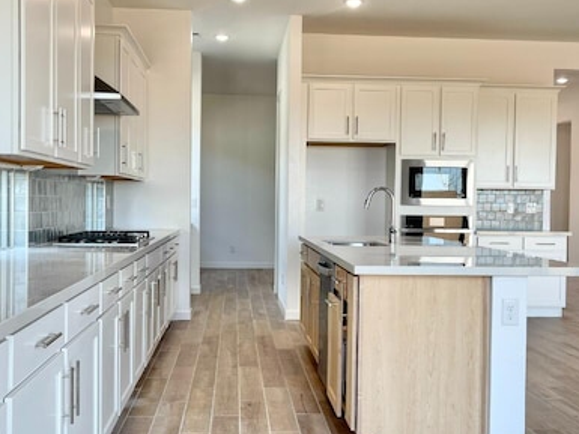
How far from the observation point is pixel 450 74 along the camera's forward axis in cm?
627

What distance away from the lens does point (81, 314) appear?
2124mm

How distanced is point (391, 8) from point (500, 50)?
171 cm

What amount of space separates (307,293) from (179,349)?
3.71 feet

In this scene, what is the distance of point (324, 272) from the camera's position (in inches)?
134

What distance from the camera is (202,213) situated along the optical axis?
31.9 ft

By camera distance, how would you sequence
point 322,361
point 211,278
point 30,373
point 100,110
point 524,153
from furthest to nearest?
point 211,278
point 524,153
point 100,110
point 322,361
point 30,373

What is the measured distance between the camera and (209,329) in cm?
530

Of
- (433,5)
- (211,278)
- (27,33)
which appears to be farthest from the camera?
(211,278)

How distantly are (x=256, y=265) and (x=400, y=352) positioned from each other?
23.9 feet

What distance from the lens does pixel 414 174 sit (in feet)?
19.0

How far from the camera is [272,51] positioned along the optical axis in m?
7.10

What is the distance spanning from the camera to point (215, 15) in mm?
5685

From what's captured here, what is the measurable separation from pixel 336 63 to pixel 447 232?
2.10 metres

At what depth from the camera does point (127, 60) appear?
446 cm

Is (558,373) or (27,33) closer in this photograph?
(27,33)

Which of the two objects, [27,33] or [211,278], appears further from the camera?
[211,278]

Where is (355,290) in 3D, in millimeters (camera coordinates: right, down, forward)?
(299, 332, 2664)

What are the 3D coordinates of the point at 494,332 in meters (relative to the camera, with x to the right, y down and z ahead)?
(0.92, 0.52, 2.63)

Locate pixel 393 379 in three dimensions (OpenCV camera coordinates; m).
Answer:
(0.47, 0.73, 2.66)

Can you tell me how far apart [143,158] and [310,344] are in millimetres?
2264

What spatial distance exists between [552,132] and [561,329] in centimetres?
207

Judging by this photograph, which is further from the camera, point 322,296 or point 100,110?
point 100,110
